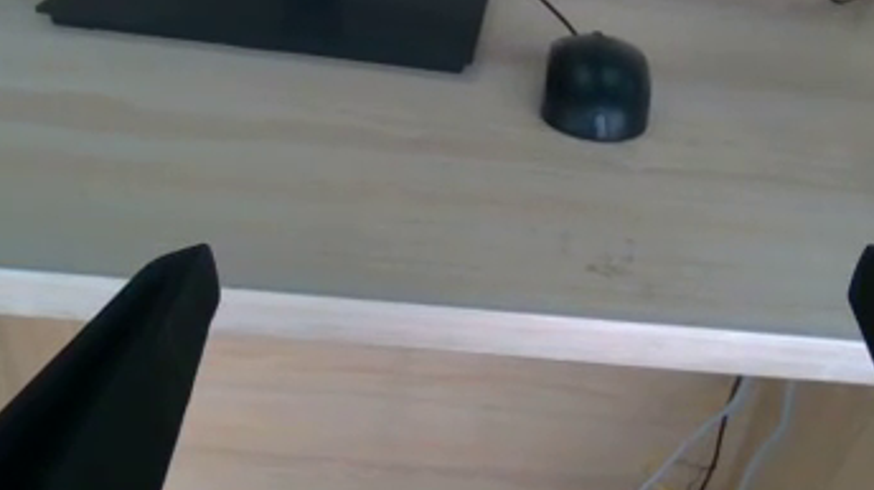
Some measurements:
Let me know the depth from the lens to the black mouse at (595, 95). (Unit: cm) 39.0 cm
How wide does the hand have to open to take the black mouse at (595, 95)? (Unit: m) 0.049 m
